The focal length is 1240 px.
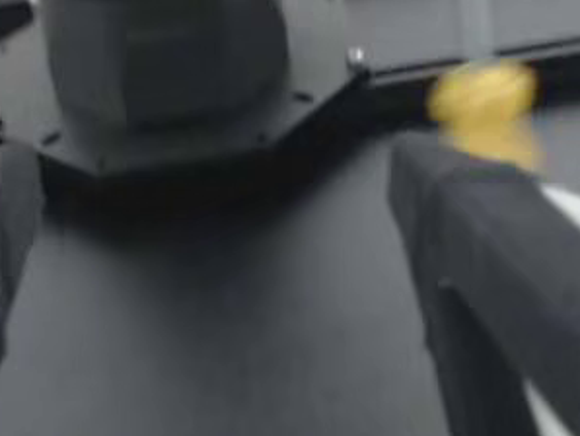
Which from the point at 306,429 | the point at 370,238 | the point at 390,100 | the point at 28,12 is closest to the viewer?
the point at 306,429

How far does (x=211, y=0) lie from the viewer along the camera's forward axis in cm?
58.5

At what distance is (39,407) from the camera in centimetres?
49.4

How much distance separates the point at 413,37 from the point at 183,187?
0.188 m

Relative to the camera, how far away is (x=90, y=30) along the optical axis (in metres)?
0.586

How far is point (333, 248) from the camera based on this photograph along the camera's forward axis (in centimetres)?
56.1

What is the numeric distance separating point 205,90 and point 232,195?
0.054 metres

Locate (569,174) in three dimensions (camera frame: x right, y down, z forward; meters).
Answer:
(0.131, -0.021, 0.599)

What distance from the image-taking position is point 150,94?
0.605 metres

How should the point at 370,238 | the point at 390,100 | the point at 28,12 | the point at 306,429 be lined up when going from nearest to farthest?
the point at 306,429, the point at 370,238, the point at 390,100, the point at 28,12

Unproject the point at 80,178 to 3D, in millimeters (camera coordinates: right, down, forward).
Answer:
(-102, -19, 598)

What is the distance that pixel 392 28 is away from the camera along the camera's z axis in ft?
2.410

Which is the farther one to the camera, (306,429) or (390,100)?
(390,100)

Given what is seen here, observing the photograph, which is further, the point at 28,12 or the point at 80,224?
the point at 28,12

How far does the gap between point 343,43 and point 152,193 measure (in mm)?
138

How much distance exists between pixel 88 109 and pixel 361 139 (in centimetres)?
14.0

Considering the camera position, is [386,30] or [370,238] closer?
[370,238]

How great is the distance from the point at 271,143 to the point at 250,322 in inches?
4.34

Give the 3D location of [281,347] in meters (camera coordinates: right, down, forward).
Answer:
(-0.004, 0.053, 0.511)

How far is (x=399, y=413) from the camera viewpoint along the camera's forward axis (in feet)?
1.556

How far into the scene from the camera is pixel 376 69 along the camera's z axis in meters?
0.670

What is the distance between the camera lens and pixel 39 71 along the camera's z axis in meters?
0.666

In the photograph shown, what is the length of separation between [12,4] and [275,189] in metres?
0.270
